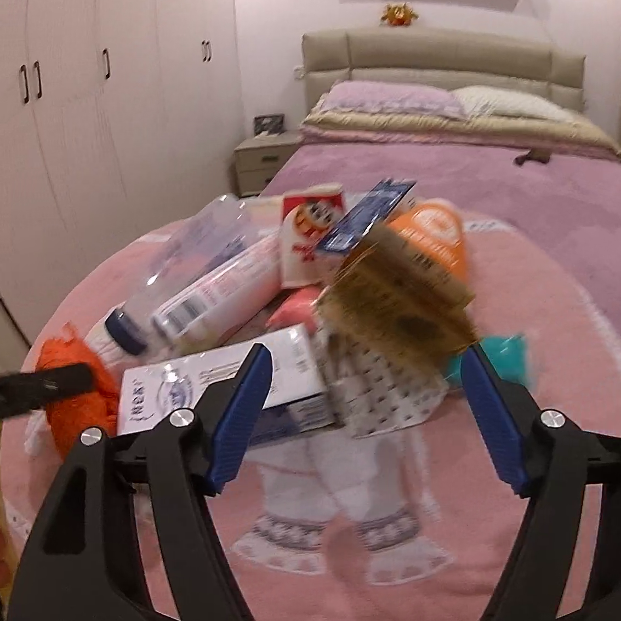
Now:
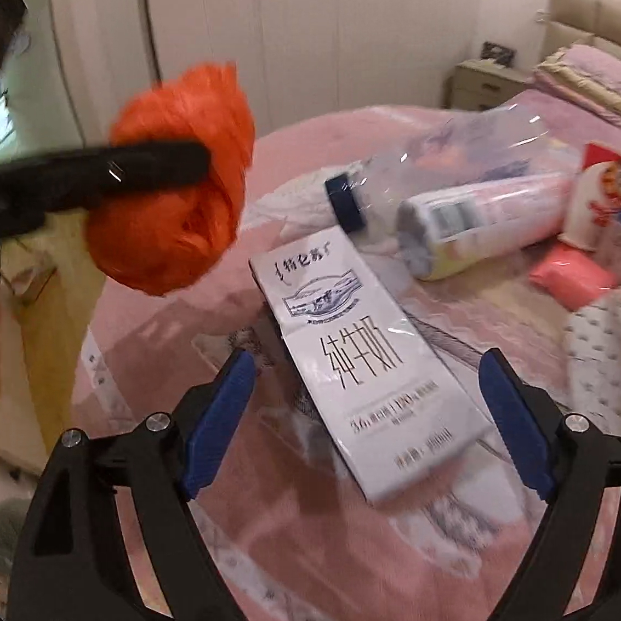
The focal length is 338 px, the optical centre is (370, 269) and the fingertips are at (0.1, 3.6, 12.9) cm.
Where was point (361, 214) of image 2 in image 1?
[136, 338]
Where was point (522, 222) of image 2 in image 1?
[242, 292]
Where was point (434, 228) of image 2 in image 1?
[172, 328]
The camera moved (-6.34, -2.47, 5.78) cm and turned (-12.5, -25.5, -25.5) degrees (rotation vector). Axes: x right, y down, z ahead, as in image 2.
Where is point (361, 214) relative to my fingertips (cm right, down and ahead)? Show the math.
In image 1: (136, 338)
Lens distortion: too large to triangulate
Depth by eye ≈ 20.7 cm
Right of the camera = (x − centre x) × depth / focal length = (361 − 370) × 20.7 / 338 = -0.6 cm
Down from the camera = (y − centre y) × depth / focal length = (214 − 269) × 20.7 / 338 = -3.4 cm
From the fingertips = (right, down, depth) − fingertips = (-0.6, -3.4, 20.7) − (0.1, 3.6, 12.9) = (-0.7, -7.0, 7.8) cm
Would closing now pinch that exact spot? no
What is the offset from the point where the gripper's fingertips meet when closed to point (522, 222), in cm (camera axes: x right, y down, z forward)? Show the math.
In image 1: (242, 292)
Lens distortion: too large to triangulate
Depth by eye ≈ 18.7 cm
Right of the camera ≈ 9.1 cm
Down from the camera ≈ -2.8 cm
From the fingertips = (right, down, depth) − fingertips = (9.1, -2.8, 18.7) − (0.1, 3.6, 12.9) = (9.0, -6.4, 5.8) cm
Would closing now pinch that exact spot? no
